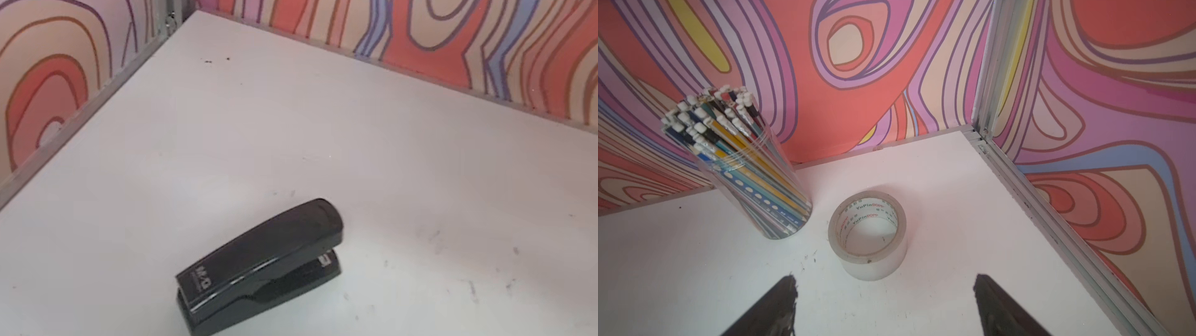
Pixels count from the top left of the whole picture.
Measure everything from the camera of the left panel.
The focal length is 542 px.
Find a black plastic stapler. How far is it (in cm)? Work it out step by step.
Pixel: (260, 267)
Edges: (178, 305), (343, 229)
Span in pixels = √((343 - 178)² + (305 - 229)²) = 182 px
Physical span ≈ 10.1 cm
Distance from the camera = focal length × physical span / span in pixels = 542 × 10.1 / 182 = 30.1 cm
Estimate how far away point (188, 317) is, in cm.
30.3
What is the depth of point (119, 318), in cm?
31.4
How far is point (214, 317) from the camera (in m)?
0.306
